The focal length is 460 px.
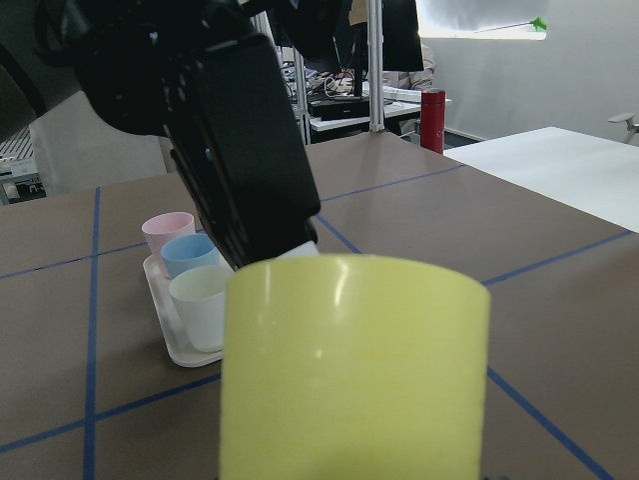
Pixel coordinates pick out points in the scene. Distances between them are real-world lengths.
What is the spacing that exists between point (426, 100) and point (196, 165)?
1.116 meters

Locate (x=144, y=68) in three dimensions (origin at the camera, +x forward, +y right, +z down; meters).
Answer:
(0.206, -0.079, -0.076)

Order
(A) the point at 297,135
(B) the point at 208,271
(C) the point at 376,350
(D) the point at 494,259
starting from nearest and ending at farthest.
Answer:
(C) the point at 376,350, (A) the point at 297,135, (B) the point at 208,271, (D) the point at 494,259

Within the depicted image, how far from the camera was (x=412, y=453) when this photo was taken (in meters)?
0.108

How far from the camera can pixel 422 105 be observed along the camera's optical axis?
1.247 meters

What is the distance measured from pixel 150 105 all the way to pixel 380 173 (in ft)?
2.862

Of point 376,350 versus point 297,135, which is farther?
point 297,135

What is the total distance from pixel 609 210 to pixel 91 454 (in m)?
1.068

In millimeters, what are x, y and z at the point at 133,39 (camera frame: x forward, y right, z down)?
(196, -80, -85)

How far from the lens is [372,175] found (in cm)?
105.1

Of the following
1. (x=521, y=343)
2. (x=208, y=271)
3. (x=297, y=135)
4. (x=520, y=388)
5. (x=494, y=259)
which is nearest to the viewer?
(x=297, y=135)

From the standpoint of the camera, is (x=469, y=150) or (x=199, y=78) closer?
(x=199, y=78)

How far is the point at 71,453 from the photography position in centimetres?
44.2

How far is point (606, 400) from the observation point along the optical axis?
44.3 centimetres

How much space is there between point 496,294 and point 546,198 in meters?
0.348

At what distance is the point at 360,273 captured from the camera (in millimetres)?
112

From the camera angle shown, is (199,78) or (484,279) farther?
(484,279)

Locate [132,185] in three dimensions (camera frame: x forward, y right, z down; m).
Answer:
(1.136, -0.464, -0.130)

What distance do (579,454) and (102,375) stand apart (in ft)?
1.633

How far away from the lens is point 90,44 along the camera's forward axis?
195 mm

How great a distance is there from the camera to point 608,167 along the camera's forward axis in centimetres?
123.9

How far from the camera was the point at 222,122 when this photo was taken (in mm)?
184

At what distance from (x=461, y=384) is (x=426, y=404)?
13mm
